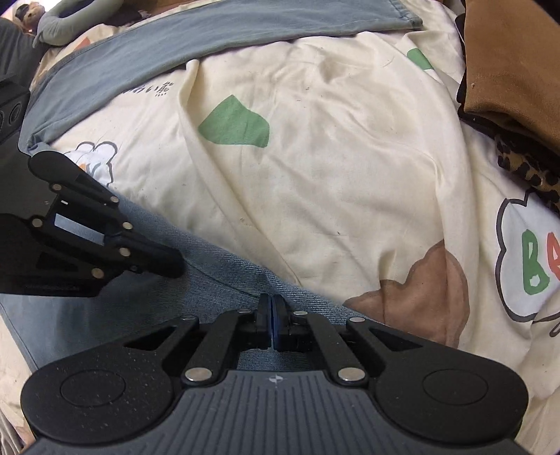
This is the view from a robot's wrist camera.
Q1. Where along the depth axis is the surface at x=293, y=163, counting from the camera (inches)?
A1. 7.0 inches, roughly.

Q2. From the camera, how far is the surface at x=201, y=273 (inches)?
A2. About 6.0 inches from the camera.

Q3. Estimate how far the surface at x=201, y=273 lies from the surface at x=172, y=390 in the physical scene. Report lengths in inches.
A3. Best guess: 4.2 inches.

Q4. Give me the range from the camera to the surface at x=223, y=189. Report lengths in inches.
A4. Looks like 6.8 inches.

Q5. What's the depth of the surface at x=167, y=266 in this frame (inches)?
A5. It's about 5.8 inches away.

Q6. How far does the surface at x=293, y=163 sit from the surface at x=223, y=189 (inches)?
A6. My estimate is 2.1 inches.

